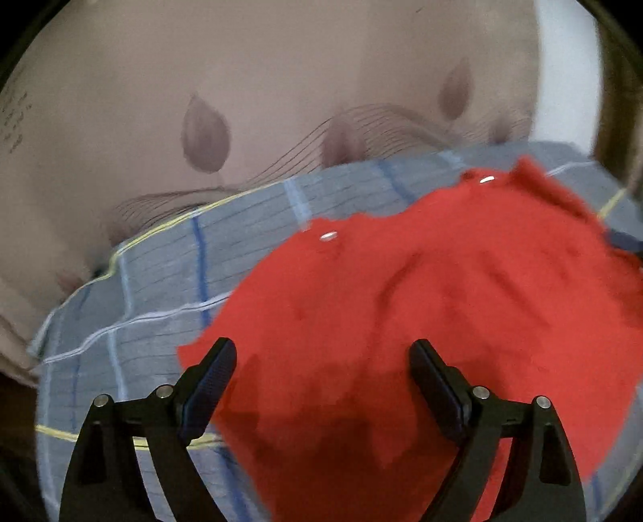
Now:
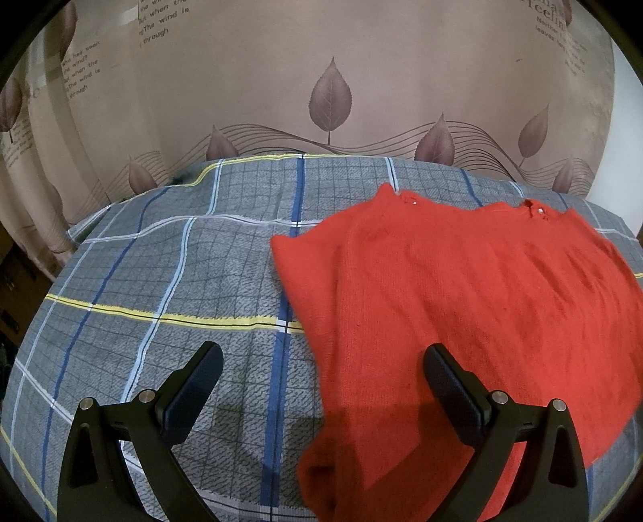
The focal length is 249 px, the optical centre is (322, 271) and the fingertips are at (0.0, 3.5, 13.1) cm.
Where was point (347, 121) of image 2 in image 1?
[232, 152]
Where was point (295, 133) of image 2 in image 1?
[182, 189]
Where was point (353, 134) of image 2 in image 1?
[244, 164]
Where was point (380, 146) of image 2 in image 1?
[279, 166]
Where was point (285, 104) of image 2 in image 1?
[159, 163]
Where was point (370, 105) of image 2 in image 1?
[254, 125]
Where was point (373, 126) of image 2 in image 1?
[265, 147]
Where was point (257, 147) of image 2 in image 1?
[151, 218]
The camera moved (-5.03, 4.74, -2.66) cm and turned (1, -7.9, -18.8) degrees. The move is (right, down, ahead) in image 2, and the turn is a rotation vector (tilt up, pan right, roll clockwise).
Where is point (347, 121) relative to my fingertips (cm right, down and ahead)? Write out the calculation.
Match in image 1: (232, 152)
Lens distortion: too large to triangulate
Depth by eye ≈ 26.5 cm
Right of the camera ≈ 3.1 cm
Down from the camera ≈ -18.6 cm
Offset = (right, down, depth) - fingertips = (3.1, -18.6, 26.5) - (0.0, 3.5, 13.1) = (3.1, -22.1, 13.4) cm
Between the fingers? no
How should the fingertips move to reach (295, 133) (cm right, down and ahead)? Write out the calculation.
Match in image 1: (182, 189)
Lens distortion: too large to triangulate
Depth by eye ≈ 27.7 cm
Right of the camera ≈ -3.4 cm
Down from the camera ≈ -17.3 cm
Offset = (right, down, depth) - fingertips = (-3.4, -17.3, 27.7) - (0.0, 3.5, 13.1) = (-3.4, -20.8, 14.6) cm
Between the fingers? no
